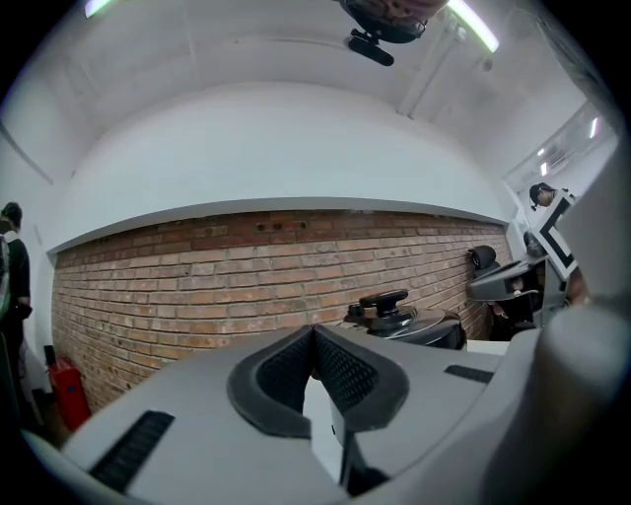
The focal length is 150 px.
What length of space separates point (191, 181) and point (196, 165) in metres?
0.111

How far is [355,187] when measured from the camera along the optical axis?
62.3 centimetres

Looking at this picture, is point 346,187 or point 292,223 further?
point 292,223

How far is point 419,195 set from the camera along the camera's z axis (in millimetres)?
694

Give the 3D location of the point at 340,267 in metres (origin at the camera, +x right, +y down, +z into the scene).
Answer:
(0.131, 0.069, 0.642)

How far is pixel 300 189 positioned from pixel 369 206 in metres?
0.349

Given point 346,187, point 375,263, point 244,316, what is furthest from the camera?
point 375,263

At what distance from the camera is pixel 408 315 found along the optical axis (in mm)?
215

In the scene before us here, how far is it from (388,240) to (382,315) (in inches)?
23.52

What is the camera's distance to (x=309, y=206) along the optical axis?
2.113 ft

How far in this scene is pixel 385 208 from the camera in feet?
2.367

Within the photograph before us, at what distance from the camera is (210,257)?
0.578 metres

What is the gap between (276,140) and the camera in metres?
0.660

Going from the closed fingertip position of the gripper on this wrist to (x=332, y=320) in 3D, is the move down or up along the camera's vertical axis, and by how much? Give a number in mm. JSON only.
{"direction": "down", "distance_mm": 217}

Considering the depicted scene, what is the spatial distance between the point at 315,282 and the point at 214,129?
1.040m

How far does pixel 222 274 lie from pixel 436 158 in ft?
5.674

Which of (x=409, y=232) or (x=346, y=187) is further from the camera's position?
(x=409, y=232)

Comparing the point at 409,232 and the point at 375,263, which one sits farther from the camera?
the point at 409,232

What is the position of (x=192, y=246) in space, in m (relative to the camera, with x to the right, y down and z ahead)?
(-0.536, -0.026, 0.581)

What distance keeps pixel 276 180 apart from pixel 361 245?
0.477 meters

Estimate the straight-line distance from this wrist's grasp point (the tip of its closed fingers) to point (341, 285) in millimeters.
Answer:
527

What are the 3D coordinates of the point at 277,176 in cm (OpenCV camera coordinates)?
(-13.8, -31.9, 58.3)

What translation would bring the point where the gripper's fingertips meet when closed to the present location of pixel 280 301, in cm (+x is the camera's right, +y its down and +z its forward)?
(-12.5, 13.9, 45.1)

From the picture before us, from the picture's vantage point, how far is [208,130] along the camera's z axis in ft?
2.114

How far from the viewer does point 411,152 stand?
0.851 meters

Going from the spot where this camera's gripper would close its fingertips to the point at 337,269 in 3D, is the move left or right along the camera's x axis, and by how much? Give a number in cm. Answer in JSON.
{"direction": "right", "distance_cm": 10.9}

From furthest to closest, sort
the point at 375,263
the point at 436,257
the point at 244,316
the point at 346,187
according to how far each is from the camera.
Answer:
the point at 436,257, the point at 375,263, the point at 346,187, the point at 244,316
